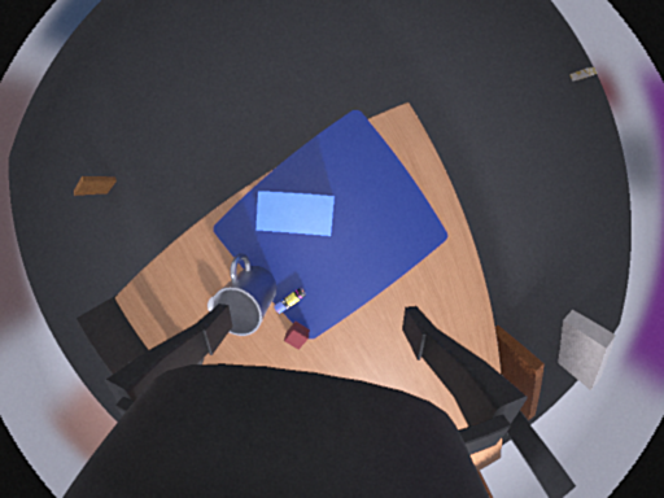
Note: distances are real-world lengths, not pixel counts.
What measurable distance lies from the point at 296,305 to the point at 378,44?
155.0cm

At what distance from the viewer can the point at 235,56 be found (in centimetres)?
101.1

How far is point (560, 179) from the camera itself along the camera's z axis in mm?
1218

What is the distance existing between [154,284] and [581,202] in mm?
3021

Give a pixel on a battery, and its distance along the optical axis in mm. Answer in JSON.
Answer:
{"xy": [289, 300], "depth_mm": 415}

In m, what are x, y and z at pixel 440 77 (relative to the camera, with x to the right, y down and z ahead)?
(0.693, -1.100, 1.075)

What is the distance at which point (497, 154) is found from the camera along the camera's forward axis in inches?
46.69

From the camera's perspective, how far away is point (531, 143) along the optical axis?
45.70 inches

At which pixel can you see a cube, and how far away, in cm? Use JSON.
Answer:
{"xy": [297, 335], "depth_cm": 41.2}

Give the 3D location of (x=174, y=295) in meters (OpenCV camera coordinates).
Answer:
(-0.354, 0.103, 0.428)

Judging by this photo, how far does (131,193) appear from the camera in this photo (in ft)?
3.824

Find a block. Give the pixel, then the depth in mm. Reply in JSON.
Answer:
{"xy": [295, 213], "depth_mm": 351}

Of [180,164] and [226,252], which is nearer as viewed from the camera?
[226,252]

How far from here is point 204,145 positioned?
113.6 cm

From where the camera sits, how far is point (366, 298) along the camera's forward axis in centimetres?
43.8

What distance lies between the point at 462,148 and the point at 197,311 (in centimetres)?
153.3

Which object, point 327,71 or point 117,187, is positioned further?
point 117,187

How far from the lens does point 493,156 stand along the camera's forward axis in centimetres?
118.8

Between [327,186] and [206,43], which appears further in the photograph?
[206,43]

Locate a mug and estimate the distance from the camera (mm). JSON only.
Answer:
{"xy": [240, 304], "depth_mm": 403}

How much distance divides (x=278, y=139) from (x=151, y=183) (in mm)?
923
